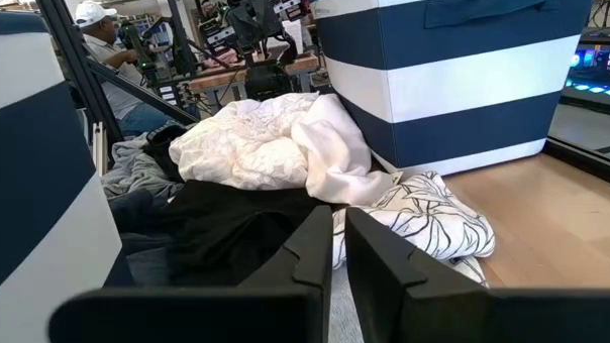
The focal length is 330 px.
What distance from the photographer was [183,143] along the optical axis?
1.790ft

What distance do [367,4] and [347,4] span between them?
0.057 metres

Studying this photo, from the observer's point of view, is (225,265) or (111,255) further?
(225,265)

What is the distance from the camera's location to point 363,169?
1.430ft

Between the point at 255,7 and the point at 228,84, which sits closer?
the point at 255,7

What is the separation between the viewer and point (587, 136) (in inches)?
96.28

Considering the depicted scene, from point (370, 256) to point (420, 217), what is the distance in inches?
8.54

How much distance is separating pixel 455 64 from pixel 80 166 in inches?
15.29

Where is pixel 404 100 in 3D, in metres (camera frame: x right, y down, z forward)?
(0.120, -0.086, 0.393)

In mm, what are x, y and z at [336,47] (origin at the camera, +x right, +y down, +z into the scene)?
(49, -190, 501)

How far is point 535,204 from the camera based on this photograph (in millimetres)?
369

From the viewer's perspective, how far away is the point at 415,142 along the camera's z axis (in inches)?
16.73

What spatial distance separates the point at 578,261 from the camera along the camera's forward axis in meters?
0.285

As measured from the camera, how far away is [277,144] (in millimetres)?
497

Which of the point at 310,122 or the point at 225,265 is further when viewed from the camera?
the point at 310,122

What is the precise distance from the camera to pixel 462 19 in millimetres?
351

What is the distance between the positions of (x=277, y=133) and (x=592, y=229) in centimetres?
41.9

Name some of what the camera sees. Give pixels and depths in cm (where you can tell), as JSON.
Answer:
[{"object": "person", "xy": [96, 29]}, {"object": "cream garment", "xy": [258, 140], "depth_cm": 53.1}]
